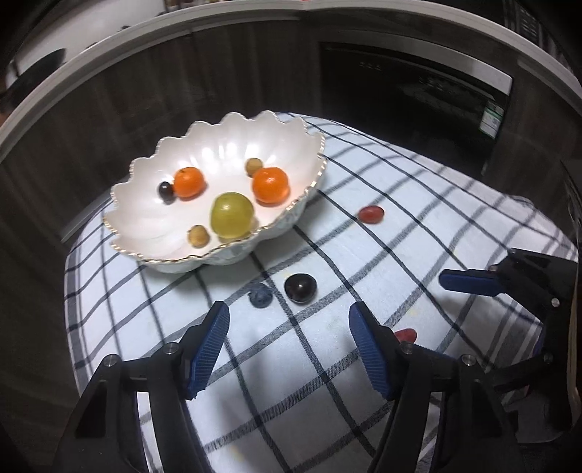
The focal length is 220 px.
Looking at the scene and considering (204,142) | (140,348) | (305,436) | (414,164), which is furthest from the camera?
(204,142)

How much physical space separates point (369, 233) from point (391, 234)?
0.026 meters

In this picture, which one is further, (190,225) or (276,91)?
(276,91)

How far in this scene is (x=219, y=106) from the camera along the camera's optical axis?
1.734 feet

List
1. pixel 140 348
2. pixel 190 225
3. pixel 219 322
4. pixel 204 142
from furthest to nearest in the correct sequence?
pixel 204 142 → pixel 190 225 → pixel 140 348 → pixel 219 322

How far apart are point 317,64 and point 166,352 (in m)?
0.844

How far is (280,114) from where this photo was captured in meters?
0.442

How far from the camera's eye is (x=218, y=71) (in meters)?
0.447

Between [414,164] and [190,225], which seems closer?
[190,225]

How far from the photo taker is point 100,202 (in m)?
0.449

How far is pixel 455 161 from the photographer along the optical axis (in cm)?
47.2

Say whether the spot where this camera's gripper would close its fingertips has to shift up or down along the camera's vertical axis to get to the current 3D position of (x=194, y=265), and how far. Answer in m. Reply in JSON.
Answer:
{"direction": "up", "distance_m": 0.020}

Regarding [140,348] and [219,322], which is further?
[140,348]

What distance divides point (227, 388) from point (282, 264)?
128 mm

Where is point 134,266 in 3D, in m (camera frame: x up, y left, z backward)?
(-0.024, 0.193, -0.232)

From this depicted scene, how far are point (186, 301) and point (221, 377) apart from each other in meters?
0.085

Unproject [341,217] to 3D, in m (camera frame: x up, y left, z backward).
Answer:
(0.035, -0.061, -0.250)

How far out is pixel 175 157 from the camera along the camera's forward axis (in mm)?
308

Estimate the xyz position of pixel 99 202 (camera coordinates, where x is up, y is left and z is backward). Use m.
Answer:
(0.127, 0.524, -0.446)

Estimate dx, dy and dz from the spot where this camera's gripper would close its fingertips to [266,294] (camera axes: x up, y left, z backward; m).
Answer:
(-0.006, 0.019, -0.062)

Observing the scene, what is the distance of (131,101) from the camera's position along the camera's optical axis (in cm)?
35.6

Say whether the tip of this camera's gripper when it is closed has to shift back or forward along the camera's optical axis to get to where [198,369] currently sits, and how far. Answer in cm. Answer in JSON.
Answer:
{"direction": "back", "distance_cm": 6.0}

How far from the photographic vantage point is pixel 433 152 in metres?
0.507

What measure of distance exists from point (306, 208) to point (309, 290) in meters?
0.115

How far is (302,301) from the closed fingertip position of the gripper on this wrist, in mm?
55

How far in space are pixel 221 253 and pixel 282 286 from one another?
7.3 centimetres

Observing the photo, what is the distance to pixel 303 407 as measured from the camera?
139mm
